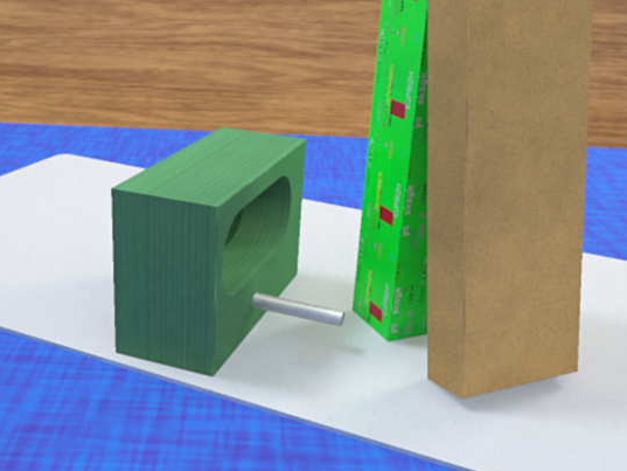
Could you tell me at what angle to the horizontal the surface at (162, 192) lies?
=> 2°
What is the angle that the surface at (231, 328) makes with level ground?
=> 90°
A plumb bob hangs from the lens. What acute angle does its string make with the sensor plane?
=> 22°
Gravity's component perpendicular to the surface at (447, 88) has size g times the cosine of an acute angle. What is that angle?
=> 90°
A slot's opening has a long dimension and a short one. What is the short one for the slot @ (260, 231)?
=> 4.2 centimetres
